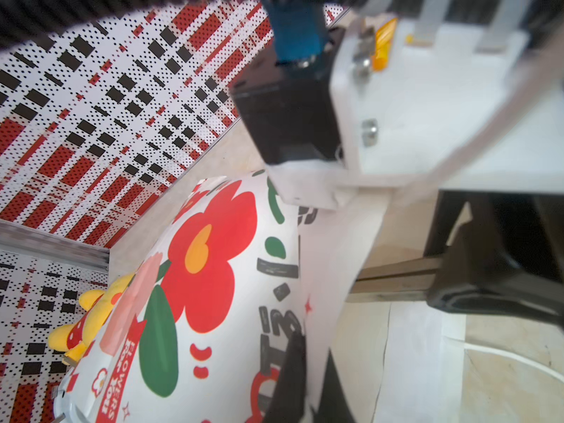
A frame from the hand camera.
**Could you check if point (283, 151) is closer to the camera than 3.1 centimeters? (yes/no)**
No

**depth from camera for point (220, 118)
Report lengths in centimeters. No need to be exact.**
57 centimeters

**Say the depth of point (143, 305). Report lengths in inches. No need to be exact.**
7 inches

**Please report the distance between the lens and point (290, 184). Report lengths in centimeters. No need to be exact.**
8 centimeters

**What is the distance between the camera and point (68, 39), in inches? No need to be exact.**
16 inches

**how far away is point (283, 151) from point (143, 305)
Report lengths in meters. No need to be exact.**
0.17 meters

